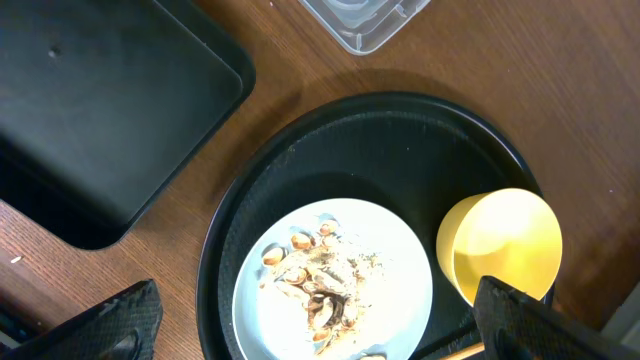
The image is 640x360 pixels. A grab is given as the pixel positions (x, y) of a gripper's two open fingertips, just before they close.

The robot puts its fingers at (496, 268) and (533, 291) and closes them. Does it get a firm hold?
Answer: Yes

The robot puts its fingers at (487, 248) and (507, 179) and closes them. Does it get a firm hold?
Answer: Yes

